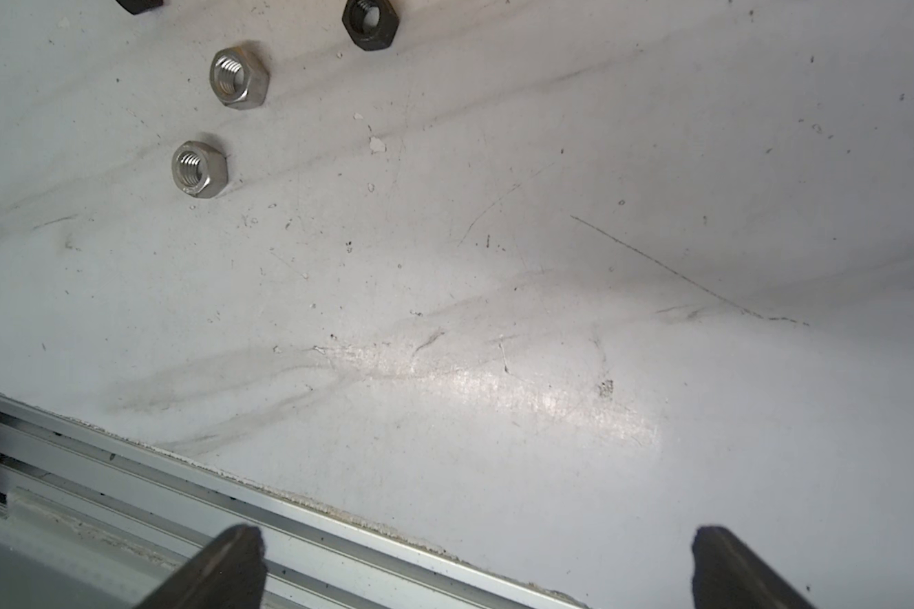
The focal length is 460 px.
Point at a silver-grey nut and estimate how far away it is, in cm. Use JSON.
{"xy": [199, 165], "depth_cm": 24.2}
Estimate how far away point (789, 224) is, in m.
0.18
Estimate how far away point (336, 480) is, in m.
0.25
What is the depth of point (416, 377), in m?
0.23
